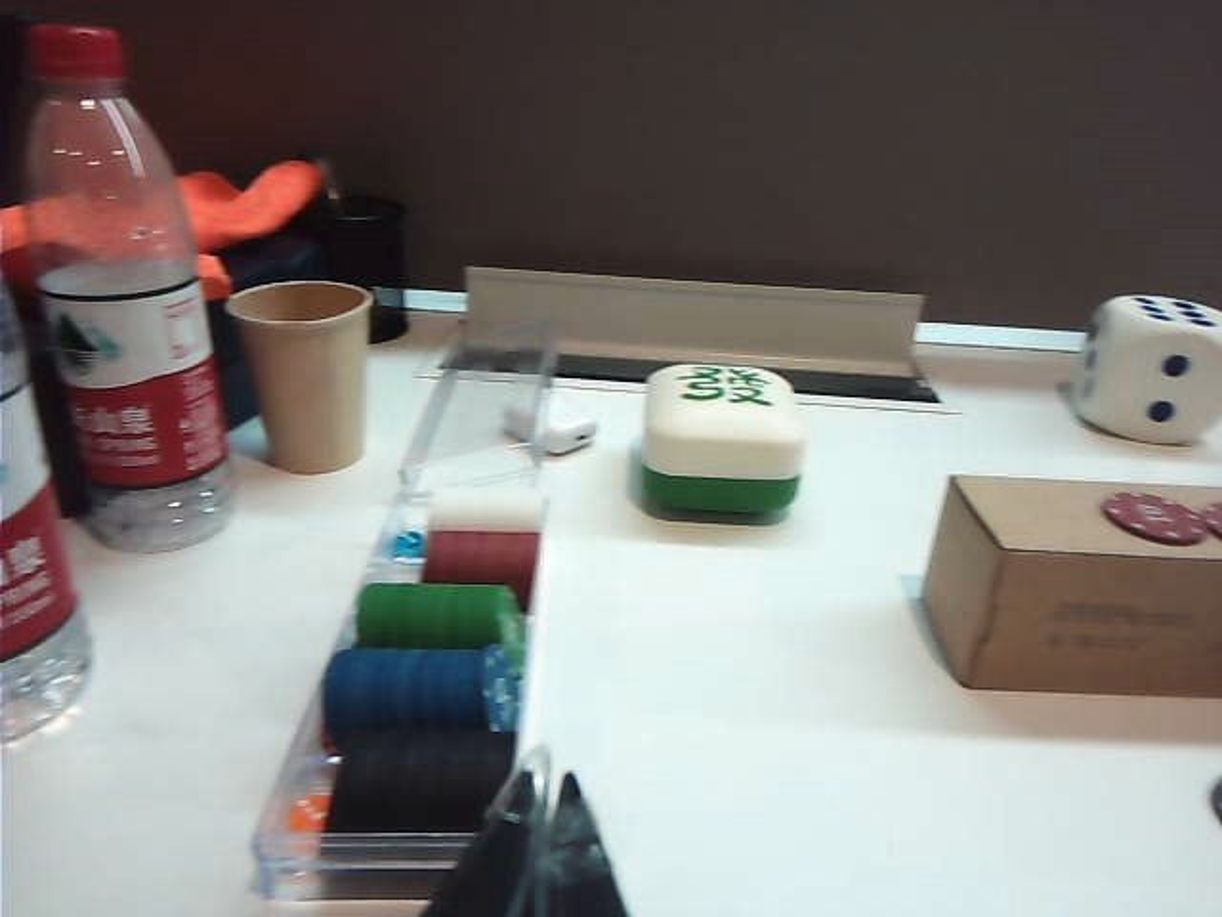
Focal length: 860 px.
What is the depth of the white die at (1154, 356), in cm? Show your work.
True size ≈ 10.1 cm
Edges: (1138, 440), (1167, 297)
Apparent size = √((1167 - 1138)² + (440 - 297)²) = 146 px
Distance = focal length · true size / apparent size = 860 · 10.1 / 146 = 59.5 cm
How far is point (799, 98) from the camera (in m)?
0.660
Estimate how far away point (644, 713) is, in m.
0.336
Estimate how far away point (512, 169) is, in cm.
70.1
